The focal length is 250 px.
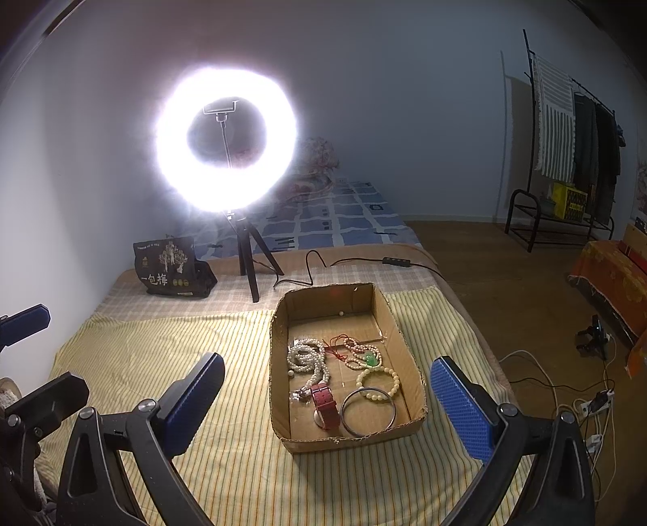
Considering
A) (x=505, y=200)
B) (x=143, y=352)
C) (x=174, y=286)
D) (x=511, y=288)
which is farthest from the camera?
(x=505, y=200)

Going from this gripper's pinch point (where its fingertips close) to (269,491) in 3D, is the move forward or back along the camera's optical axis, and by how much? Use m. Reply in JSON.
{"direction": "forward", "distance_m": 0.075}

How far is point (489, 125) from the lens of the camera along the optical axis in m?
1.327

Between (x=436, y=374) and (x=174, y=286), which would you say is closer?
(x=436, y=374)

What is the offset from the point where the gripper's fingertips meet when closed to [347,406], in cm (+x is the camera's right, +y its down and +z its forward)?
(2.9, 12.9, 17.1)

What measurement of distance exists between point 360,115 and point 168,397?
70.21 inches

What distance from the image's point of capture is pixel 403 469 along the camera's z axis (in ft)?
0.714

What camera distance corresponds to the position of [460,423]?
74 millimetres

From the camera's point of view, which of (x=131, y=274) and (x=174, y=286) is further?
(x=131, y=274)

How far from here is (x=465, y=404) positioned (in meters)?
0.074

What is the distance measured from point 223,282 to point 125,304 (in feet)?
1.027

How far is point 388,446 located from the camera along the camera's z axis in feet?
0.817

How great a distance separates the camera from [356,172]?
162.4 centimetres

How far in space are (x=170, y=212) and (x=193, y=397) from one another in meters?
1.174

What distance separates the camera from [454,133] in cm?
141.5

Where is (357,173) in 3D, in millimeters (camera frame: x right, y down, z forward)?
(224, -757, 1627)

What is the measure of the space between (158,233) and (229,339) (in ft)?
2.540

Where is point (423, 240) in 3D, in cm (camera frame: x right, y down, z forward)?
(63.5, -26.2, 151.1)

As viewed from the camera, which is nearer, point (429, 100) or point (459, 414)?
point (459, 414)

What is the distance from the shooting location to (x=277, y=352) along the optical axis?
33.8 centimetres

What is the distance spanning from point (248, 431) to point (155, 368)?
9.09 inches

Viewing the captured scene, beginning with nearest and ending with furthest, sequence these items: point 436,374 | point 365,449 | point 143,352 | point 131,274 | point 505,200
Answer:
1. point 436,374
2. point 365,449
3. point 143,352
4. point 131,274
5. point 505,200

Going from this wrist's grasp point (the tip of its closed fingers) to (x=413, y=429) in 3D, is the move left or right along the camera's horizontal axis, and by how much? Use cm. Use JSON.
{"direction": "right", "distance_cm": 10.2}

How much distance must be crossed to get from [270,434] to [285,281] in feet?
1.192

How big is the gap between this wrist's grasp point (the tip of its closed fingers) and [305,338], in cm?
29.0

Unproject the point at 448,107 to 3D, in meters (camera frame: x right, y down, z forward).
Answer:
(0.889, -1.255, 1.305)

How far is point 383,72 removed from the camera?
120.3 cm
